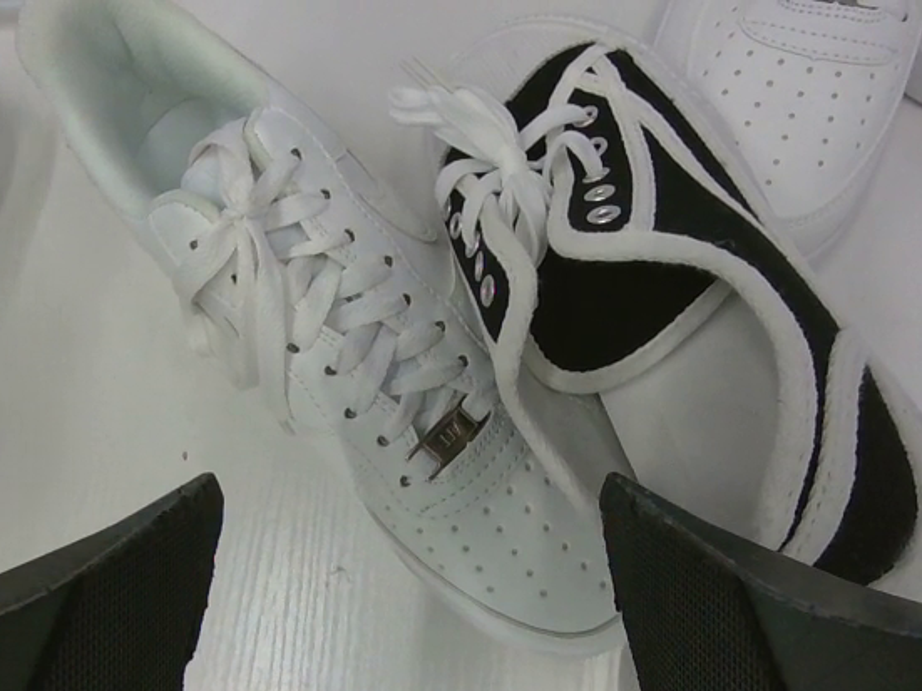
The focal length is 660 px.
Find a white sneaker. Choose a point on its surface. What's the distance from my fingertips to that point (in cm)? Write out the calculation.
Where the fingertips would meet: pixel (408, 494), depth ≈ 14.9 cm
White sneaker: pixel (307, 276), depth ≈ 18.7 cm
Forward = object depth − fingertip depth = 18.7 − 14.9 = 3.8 cm
Right of the fingertips ≈ -2.9 cm
Down from the fingertips ≈ -5.7 cm
Straight-line distance = √(forward² + right² + down²) = √(3.8² + (-2.9)² + (-5.7)²) = 7.4 cm
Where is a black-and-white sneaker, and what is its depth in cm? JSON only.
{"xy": [626, 266], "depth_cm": 17.8}
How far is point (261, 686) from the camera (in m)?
0.250
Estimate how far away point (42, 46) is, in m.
0.209
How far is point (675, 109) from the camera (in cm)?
19.7
